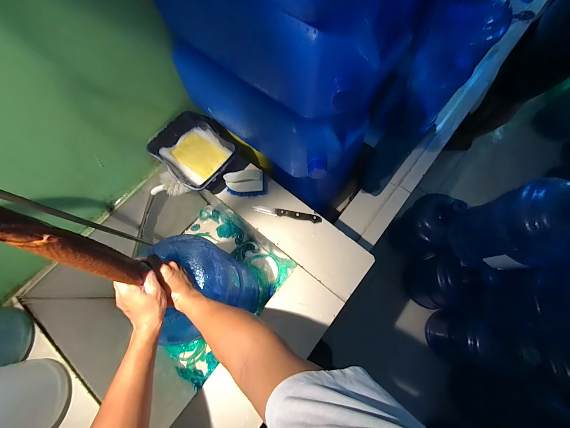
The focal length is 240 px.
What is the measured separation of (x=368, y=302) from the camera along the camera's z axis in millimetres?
1430

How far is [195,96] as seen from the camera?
560mm

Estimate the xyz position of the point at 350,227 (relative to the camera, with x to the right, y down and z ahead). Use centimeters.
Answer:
(21.3, 4.5, 78.3)

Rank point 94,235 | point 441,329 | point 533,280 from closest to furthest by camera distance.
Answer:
point 94,235
point 533,280
point 441,329

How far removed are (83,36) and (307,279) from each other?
681 millimetres

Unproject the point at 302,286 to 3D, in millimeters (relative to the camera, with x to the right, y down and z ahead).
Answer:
(41, 172, 571)

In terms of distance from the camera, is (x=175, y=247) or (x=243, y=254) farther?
(x=243, y=254)

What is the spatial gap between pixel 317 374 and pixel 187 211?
888mm

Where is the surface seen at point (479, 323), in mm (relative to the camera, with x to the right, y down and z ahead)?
(814, 460, 1003)

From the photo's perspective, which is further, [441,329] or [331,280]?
[441,329]

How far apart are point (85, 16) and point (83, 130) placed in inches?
8.51

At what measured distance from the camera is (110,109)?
550 mm

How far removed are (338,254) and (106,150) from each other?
1.991ft

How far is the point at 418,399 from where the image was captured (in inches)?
47.47

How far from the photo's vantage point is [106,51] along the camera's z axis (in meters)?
0.51

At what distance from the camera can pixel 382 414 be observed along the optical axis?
207mm

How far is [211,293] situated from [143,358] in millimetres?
177

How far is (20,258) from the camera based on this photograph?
1.964ft

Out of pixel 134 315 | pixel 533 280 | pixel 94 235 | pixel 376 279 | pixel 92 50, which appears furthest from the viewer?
pixel 376 279

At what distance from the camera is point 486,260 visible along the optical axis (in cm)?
87.3

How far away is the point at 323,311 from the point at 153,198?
582 mm

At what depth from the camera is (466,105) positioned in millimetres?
923

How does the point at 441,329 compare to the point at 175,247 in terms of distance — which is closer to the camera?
the point at 175,247
